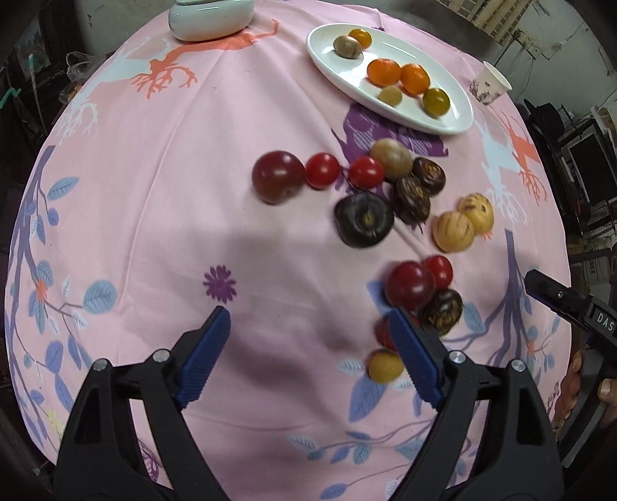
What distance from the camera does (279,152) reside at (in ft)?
0.539

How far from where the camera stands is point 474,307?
19.7 centimetres

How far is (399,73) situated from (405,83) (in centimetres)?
1.7

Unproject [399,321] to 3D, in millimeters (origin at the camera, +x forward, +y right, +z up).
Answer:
(102, 43, -36)

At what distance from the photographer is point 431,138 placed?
246 mm

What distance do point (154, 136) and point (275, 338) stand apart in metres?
0.214

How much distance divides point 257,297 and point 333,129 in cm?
17.3

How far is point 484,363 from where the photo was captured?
0.604 ft

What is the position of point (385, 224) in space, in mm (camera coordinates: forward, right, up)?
(179, 61, 16)

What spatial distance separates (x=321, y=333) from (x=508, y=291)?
0.248 meters

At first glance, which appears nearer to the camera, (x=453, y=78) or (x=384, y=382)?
(x=384, y=382)

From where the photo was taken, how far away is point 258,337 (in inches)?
6.20

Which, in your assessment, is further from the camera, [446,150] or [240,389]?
[446,150]

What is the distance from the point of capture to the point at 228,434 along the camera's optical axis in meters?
0.130

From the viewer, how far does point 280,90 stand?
215mm

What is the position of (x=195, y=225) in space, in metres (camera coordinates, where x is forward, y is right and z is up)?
(0.168, -0.088, 0.015)

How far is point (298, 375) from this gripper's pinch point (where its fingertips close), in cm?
6.6

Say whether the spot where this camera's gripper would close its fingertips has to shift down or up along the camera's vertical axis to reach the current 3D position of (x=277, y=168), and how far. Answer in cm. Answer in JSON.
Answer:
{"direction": "up", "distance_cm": 8.9}

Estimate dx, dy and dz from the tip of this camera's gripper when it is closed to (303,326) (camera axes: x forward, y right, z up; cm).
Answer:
(3.6, -0.4, -2.5)

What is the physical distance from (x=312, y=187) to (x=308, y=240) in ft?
0.153

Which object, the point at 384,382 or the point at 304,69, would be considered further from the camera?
the point at 304,69

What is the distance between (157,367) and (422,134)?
320 mm

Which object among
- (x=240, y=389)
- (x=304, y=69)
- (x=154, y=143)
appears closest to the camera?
(x=240, y=389)

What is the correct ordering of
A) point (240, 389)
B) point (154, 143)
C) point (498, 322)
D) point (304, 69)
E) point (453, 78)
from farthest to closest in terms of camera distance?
point (453, 78) > point (304, 69) > point (498, 322) > point (154, 143) > point (240, 389)

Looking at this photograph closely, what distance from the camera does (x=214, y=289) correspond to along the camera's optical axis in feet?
0.524

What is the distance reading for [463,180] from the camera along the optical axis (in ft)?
0.789

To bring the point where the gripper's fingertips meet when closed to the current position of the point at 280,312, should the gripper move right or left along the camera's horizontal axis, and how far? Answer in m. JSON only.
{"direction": "left", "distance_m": 0.020}
